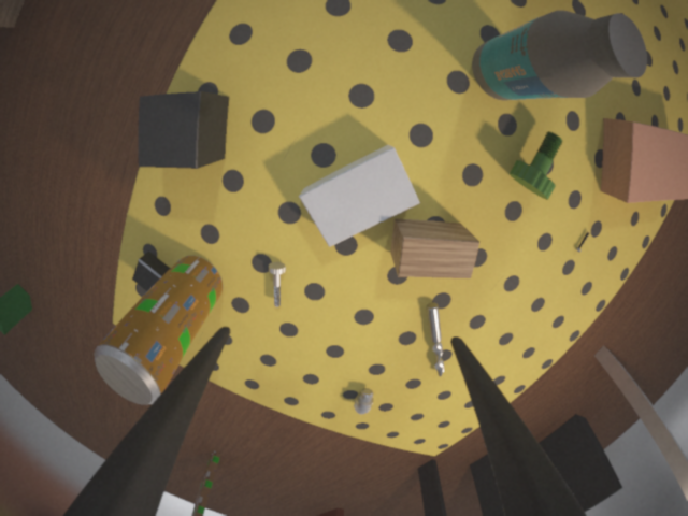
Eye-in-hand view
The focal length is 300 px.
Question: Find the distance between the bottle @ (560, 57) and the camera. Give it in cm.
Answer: 9.0 cm.

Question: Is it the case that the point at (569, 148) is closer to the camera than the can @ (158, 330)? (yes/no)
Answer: No.

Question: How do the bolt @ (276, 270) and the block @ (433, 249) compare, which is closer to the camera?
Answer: The block.

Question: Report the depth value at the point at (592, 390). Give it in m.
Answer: 1.466 m.

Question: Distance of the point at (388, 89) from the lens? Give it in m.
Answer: 0.189 m.

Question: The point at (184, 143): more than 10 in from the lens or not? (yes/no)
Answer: No.

